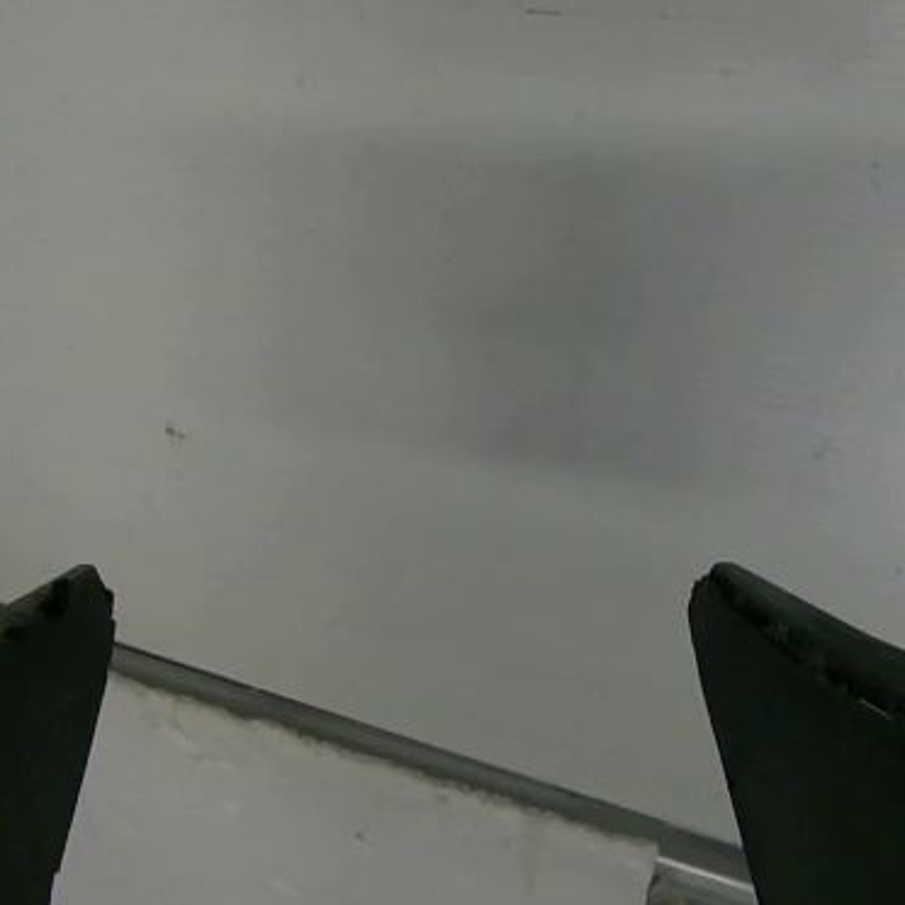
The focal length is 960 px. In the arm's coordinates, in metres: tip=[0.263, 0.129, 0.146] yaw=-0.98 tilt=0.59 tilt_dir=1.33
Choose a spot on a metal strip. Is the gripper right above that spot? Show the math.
Metal strip: at (349, 731)
Where the gripper would land: (623, 315)
Error right in the image ≈ -0.099 m
Error up in the image ≈ -0.189 m
Image right, in the arm's axes = (cos(yaw), sin(yaw)) = (cos(-0.98), sin(-0.98)) = (0.557, -0.830)
Image up, in the arm's axes = (-sin(yaw), cos(yaw)) = (0.830, 0.557)
Move = error right × image right + error up × image up = -0.099 × (0.557, -0.830) + (-0.189) × (0.830, 0.557) = (-0.212, -0.023) m
Goal = tip + move = (0.263, 0.129) + (-0.212, -0.023) = (0.051, 0.106) m
Distance to move = √((-0.212)² + (-0.023)²) = 0.213 m
Lined up (within 0.02 m)? 0.213 ≥ 0.02, so no
